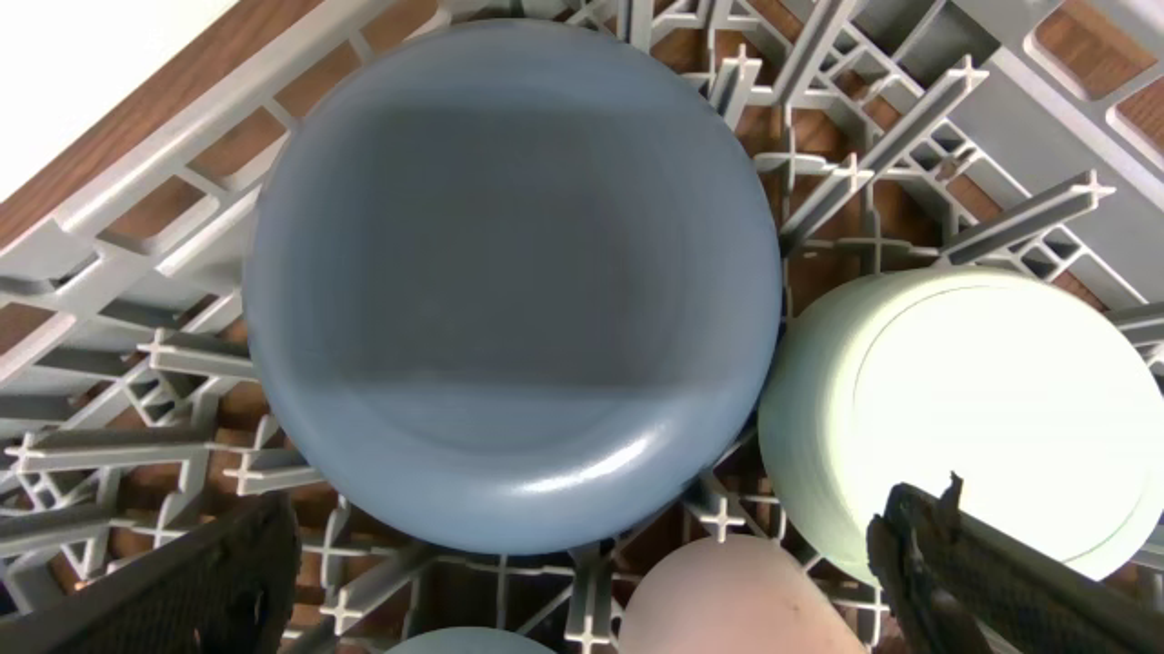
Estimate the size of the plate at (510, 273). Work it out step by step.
Actual size: about 17.4 cm
Edges: (290, 435), (735, 139)
Size in pixels = sqrt((735 - 290)^2 + (435 - 139)^2) = 534 px
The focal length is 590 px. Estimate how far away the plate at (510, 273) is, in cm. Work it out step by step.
Depth = focal length * actual size / size in pixels = 590 * 17.4 / 534 = 19.2 cm
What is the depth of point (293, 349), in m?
0.183
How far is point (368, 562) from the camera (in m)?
0.258
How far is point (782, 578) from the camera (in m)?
0.189
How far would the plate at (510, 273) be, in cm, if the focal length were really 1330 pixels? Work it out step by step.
Depth = focal length * actual size / size in pixels = 1330 * 17.4 / 534 = 43.3 cm
